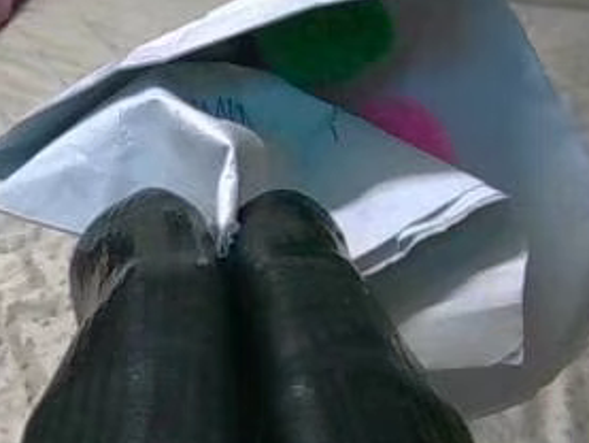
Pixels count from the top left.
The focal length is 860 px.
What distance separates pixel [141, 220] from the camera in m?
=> 0.091 m
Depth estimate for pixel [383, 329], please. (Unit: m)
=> 0.075 m
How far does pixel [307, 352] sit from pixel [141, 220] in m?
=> 0.030 m
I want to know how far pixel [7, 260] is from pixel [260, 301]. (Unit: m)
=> 0.668 m
